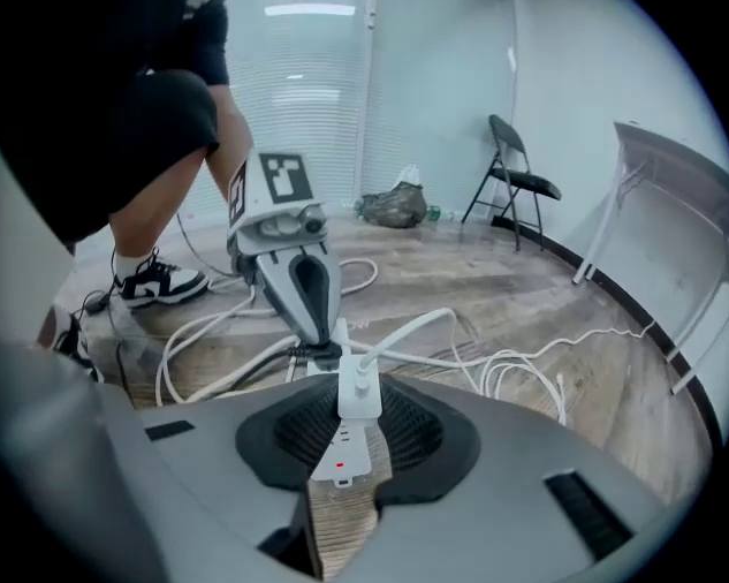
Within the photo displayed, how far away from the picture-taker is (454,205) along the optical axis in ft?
3.657

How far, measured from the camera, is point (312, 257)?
18.7 cm

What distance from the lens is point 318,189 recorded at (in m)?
0.171

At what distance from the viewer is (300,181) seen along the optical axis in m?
0.154

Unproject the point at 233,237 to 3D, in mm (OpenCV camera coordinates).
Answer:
(-134, -54, 148)

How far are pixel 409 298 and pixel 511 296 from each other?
1.052 feet

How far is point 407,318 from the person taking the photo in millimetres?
323

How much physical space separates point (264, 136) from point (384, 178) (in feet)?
2.288

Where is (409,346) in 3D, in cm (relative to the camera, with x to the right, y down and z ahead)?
(7.3, 8.9, 27.2)

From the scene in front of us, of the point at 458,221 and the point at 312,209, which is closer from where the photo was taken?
the point at 312,209

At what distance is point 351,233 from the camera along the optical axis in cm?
68.8

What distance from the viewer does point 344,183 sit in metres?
0.870

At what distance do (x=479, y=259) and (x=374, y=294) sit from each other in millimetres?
480

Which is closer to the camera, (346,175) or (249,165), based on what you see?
(249,165)

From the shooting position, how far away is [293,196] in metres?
0.149

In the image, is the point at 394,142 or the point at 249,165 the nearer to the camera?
the point at 249,165

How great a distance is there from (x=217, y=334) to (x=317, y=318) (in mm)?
236
